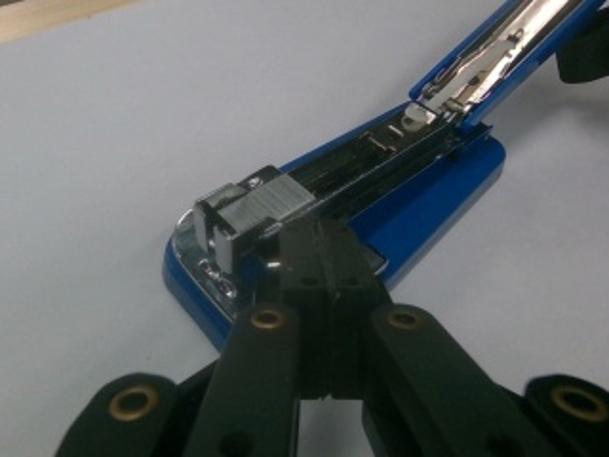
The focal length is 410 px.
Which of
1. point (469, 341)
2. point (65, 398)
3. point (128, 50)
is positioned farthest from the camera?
point (128, 50)

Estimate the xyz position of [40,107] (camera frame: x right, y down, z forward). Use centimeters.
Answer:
(-11.8, -5.4, 17.5)

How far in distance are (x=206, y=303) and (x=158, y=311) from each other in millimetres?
19

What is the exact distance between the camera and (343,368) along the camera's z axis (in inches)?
3.02

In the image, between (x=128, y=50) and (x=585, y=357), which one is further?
(x=128, y=50)

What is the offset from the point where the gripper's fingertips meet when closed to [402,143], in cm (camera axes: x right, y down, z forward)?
(3.0, -3.4, 1.9)

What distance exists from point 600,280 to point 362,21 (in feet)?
0.614

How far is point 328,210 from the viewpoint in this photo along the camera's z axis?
111 millimetres

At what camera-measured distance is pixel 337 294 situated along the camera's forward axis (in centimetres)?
7.5

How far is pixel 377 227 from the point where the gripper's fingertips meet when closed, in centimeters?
3.0

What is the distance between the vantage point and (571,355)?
0.414 feet

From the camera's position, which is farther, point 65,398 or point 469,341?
point 469,341

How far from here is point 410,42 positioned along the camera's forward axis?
0.238m

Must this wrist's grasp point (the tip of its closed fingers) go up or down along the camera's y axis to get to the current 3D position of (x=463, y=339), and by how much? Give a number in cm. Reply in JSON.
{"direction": "down", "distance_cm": 2.5}

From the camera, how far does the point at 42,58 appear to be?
199mm

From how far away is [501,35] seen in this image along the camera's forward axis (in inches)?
6.21

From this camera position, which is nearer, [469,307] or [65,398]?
[65,398]

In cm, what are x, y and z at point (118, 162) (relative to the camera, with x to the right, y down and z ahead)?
(-7.4, -2.6, 15.8)

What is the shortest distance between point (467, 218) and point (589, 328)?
50 mm

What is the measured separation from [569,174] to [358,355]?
0.150 meters

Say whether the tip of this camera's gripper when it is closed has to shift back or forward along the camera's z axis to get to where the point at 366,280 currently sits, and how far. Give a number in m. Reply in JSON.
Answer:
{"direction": "back", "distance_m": 0.037}

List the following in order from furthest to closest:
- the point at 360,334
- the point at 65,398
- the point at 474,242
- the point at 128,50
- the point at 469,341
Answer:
the point at 128,50
the point at 474,242
the point at 469,341
the point at 65,398
the point at 360,334

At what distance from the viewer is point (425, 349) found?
2.49 inches

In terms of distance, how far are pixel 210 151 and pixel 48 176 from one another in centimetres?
6.3

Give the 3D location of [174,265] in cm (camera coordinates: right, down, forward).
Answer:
(-3.9, 1.1, 12.0)

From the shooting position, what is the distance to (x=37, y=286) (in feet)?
0.400

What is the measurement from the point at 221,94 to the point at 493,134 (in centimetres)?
12.5
